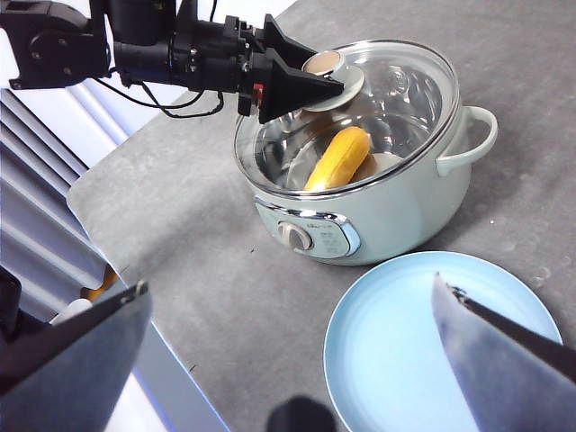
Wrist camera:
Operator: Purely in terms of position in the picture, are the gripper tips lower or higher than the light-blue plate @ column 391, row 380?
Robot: Higher.
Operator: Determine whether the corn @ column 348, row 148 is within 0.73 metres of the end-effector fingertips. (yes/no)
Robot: Yes.
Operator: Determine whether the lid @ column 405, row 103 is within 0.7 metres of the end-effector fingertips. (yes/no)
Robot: Yes.
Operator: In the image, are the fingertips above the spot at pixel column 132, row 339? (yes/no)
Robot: Yes.
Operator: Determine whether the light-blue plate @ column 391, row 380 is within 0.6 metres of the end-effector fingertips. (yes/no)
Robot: Yes.
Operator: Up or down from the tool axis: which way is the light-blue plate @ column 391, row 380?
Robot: Down.
